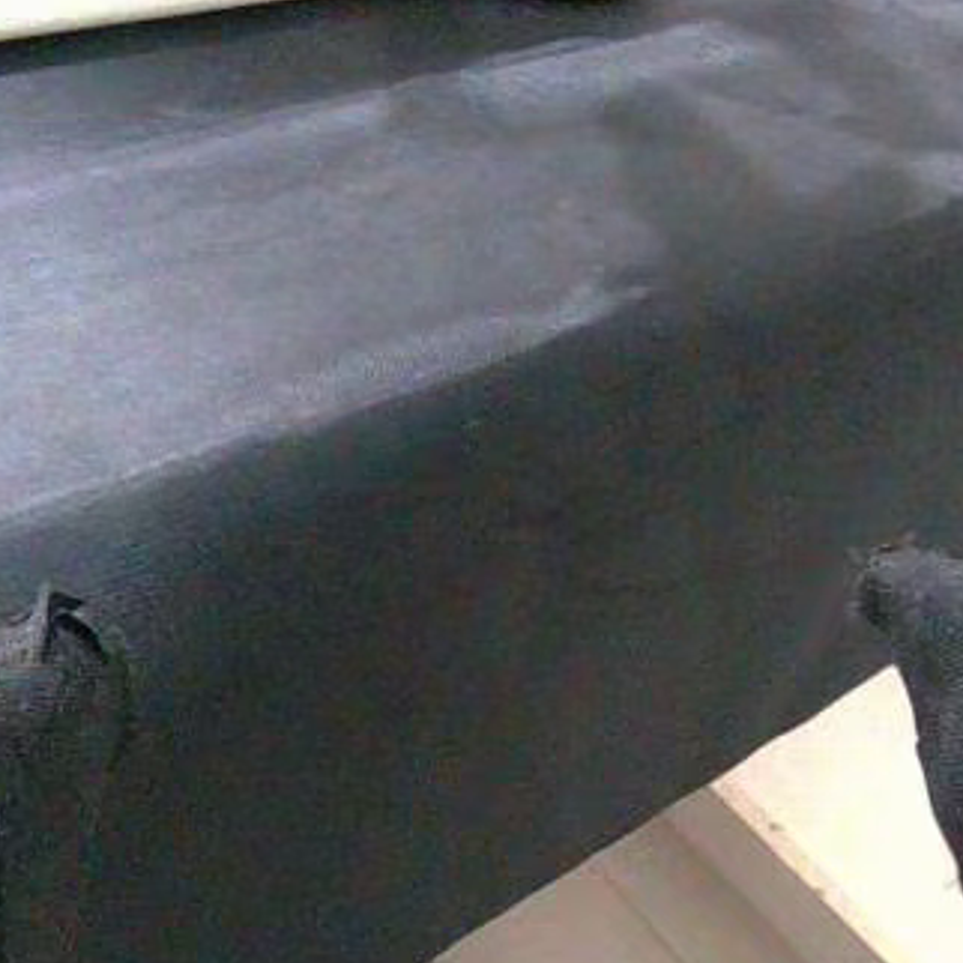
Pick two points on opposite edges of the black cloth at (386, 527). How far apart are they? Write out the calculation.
Physical size ≈ 18.4 cm
Edge pixels: (245, 12), (493, 914)
Apparent size = √((493 − 245)² + (914 − 12)²) = 935 px
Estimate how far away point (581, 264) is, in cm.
19.2
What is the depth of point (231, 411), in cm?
16.0
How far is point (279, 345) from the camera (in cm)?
17.1
